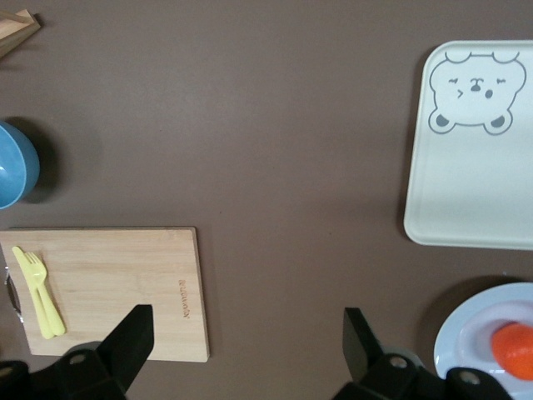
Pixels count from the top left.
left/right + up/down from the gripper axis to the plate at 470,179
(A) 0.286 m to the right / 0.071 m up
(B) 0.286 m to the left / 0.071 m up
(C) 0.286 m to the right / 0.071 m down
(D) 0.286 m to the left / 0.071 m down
(A) 0.286 m to the right / 0.071 m up
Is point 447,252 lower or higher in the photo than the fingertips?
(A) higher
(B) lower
(A) higher
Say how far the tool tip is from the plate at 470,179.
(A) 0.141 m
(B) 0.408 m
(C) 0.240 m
(B) 0.408 m
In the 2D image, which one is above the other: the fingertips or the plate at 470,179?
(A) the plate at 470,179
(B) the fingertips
(A) the plate at 470,179
